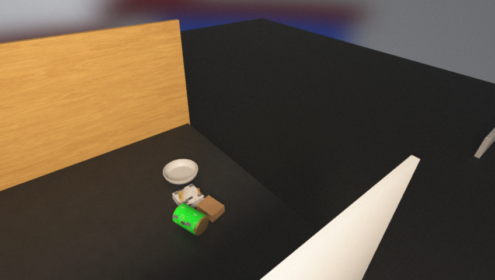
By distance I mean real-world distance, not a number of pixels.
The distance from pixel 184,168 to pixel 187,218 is 0.347 metres.
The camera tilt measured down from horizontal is 35°.
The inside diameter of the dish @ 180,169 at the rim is 0.141 metres.
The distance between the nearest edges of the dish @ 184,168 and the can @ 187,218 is 0.142 metres.
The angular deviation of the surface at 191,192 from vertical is 90°.
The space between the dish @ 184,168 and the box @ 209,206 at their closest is 0.127 metres.
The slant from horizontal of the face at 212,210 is 1°.
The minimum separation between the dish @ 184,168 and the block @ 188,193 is 0.029 metres.
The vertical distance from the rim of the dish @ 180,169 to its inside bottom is 0.029 metres.
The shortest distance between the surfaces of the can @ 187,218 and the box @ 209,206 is 0.017 metres.
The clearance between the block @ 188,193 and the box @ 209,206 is 0.011 metres.
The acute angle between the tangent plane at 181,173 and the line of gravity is 90°.
